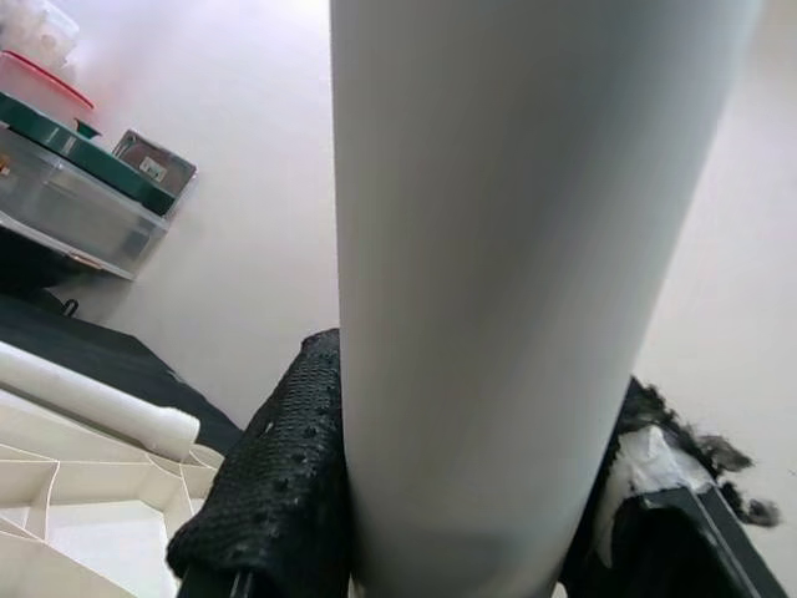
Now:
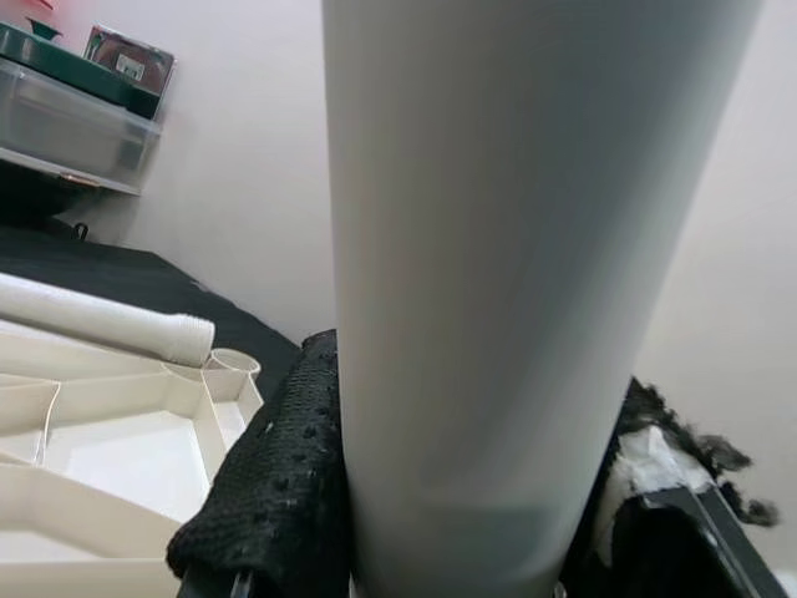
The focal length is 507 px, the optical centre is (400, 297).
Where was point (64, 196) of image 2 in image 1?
[62, 272]
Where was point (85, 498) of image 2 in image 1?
[73, 578]
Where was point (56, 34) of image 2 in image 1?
[96, 134]
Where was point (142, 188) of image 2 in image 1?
[138, 275]
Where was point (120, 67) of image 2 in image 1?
[143, 168]
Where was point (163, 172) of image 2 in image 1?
[162, 264]
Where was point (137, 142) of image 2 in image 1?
[144, 234]
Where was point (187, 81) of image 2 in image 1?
[203, 189]
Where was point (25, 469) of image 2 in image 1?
[25, 542]
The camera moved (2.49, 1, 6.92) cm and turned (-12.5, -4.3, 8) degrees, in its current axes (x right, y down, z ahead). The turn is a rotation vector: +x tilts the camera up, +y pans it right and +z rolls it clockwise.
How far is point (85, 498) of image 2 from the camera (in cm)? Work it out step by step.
In image 1: (73, 578)
Lens distortion: small
With the camera's turn undone = (73, 578) rotated by (12.5, 4.3, -8) degrees = (180, 473)
Disparity in x = 180 - 85 = 95 px
Pixels from centre = 180 - 400 = -220 px
Depth = (focal length * move right - pixels from centre * move ahead) / disparity = (507 * 2.49 - (-220) * 6.92) / 95 = (1262.43 - (-1522.4)) / 95 = 2784.83 / 95 = 29.3 cm
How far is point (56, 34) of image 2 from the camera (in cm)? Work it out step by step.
In image 1: (96, 134)
Lens distortion: small
With the camera's turn undone = (96, 134) rotated by (12.5, 4.3, -8) degrees = (93, 57)
Disparity in x = 93 - 56 = 37 px
Pixels from centre = 93 - 400 = -307 px
Depth = (focal length * move right - pixels from centre * move ahead) / disparity = (507 * 2.49 - (-307) * 6.92) / 37 = (1262.43 - (-2124.44)) / 37 = 3386.87 / 37 = 91.5 cm
